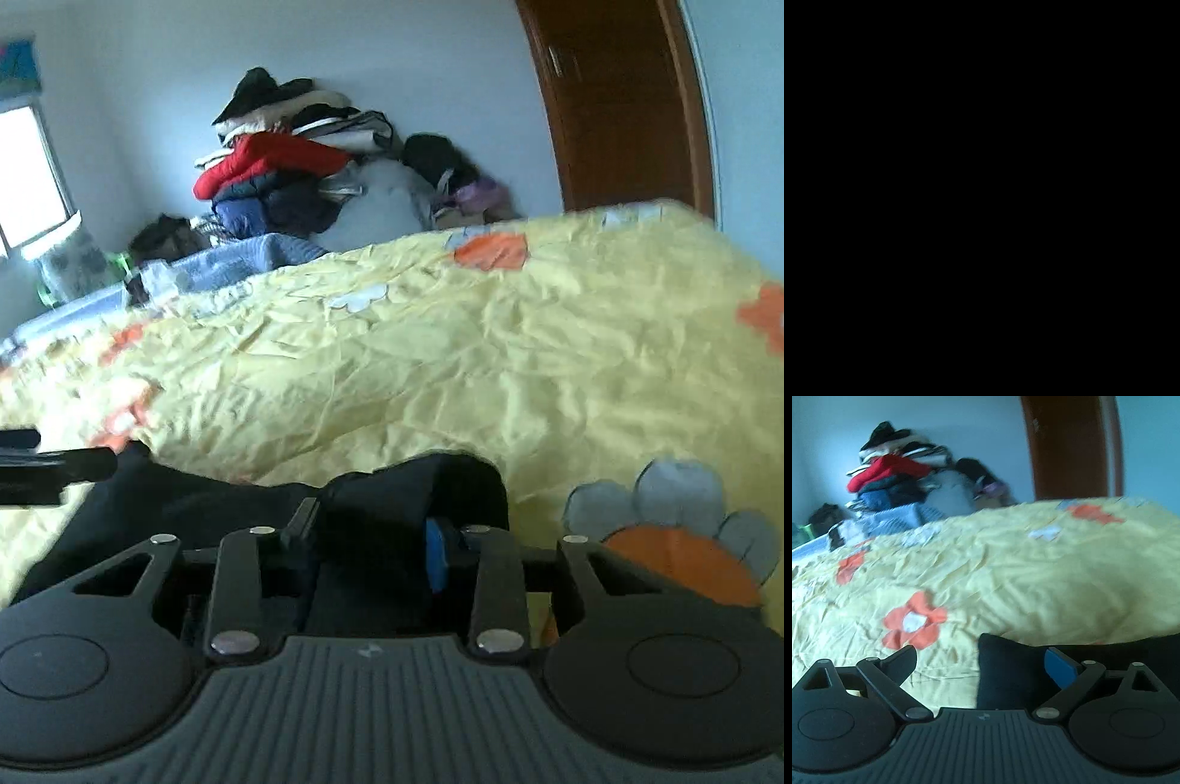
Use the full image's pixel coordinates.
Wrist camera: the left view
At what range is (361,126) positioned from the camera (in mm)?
1940

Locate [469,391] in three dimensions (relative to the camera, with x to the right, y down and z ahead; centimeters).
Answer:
(4.8, -0.1, 28.0)

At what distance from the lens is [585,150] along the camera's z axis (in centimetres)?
196.4

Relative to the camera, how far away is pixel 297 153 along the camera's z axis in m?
1.766

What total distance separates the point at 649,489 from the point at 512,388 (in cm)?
11.1

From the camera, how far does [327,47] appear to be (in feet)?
6.436

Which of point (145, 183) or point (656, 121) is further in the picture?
point (145, 183)

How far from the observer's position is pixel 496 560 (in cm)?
8.1

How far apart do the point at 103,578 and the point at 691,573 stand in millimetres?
190

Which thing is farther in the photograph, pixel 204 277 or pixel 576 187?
pixel 576 187

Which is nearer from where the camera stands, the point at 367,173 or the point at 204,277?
the point at 204,277

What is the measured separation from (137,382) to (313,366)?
0.838 ft

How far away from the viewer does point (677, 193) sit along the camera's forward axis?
1.913 metres

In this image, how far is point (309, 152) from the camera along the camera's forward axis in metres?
1.812

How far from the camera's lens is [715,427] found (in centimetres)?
18.9

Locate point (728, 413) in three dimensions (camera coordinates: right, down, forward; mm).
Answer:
(180, 10, 193)

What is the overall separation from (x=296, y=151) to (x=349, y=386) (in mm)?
1823
